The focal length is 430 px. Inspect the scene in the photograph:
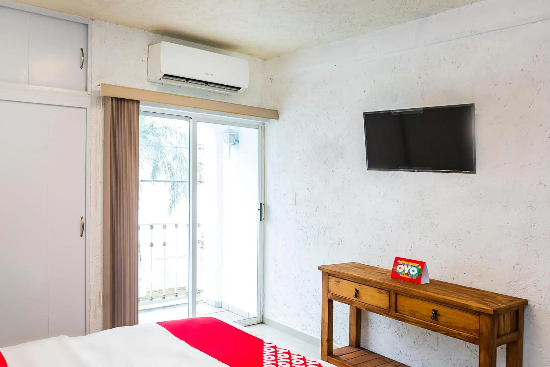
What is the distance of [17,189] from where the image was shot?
299 cm

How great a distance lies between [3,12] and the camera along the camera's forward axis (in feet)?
9.66

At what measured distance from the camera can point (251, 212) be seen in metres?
4.39

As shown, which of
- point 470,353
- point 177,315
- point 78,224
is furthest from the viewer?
point 177,315

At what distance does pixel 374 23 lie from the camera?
3189 millimetres

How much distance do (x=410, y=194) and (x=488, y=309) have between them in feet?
3.48

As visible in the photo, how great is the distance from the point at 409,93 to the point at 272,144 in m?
1.60

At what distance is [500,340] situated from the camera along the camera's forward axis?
2.33 meters

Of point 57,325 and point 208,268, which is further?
point 208,268

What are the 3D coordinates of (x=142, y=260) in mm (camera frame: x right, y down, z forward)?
(-1113, 641, 3637)

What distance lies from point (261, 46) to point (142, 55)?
104 centimetres

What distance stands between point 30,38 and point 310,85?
2.23m

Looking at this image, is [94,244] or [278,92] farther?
[278,92]

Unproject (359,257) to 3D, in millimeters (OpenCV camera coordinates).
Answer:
(682, 593, 3494)

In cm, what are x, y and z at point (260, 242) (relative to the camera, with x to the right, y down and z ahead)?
(-15, 60, 443)

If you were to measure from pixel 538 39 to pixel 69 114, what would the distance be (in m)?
3.11

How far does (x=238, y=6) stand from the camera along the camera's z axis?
2949mm

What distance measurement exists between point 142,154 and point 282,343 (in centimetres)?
214

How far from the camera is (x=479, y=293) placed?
2604 millimetres

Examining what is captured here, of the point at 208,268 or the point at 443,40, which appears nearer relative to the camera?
the point at 443,40

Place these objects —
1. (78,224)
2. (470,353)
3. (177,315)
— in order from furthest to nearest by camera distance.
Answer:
(177,315) > (78,224) > (470,353)

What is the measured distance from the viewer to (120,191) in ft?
11.0

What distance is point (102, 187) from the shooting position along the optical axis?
333 cm
